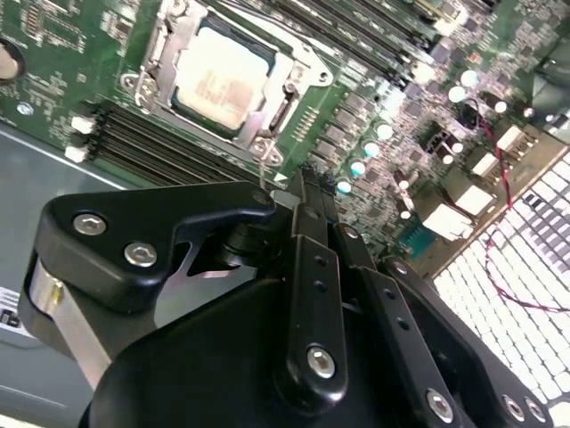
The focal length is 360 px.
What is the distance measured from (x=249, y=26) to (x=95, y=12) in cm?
8.1

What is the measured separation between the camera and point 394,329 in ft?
0.26

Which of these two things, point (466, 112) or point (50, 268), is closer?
point (50, 268)

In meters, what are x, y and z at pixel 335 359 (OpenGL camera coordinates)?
(0.009, -0.027, -0.065)

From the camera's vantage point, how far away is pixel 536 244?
162 millimetres

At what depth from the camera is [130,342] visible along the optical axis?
6.6 cm

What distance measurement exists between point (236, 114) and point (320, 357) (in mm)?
160

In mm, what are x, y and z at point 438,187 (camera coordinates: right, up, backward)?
(95, 15, -217)

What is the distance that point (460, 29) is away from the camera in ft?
0.58

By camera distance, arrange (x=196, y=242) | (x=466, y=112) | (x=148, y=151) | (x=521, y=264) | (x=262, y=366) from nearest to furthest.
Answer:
1. (x=262, y=366)
2. (x=196, y=242)
3. (x=521, y=264)
4. (x=466, y=112)
5. (x=148, y=151)

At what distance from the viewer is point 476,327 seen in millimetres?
172

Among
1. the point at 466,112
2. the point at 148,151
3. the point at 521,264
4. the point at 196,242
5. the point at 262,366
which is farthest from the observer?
the point at 148,151

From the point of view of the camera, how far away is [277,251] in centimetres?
11.2

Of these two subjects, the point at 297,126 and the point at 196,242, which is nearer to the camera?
the point at 196,242

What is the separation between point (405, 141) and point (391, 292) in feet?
0.45

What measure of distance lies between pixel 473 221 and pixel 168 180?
0.19 m

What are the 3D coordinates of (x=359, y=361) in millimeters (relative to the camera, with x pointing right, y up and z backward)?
(16, -32, -76)

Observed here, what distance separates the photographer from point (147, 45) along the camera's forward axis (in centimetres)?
18.8

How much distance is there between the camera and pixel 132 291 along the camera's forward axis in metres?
0.07

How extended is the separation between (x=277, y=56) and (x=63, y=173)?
148mm

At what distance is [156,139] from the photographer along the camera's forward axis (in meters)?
0.22

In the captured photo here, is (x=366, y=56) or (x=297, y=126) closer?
(x=366, y=56)

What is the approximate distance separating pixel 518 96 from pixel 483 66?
0.092 ft
